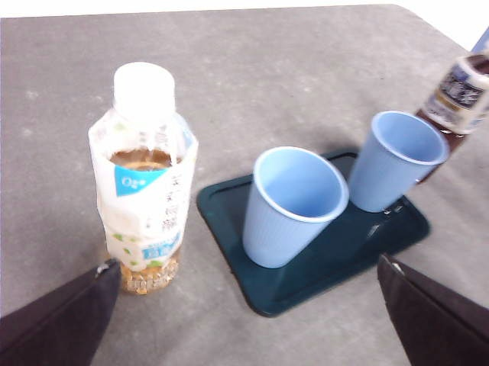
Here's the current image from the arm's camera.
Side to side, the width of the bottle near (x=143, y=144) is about 5.8cm.
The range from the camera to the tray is 39.7cm.
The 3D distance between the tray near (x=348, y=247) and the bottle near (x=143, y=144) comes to 28.3cm.
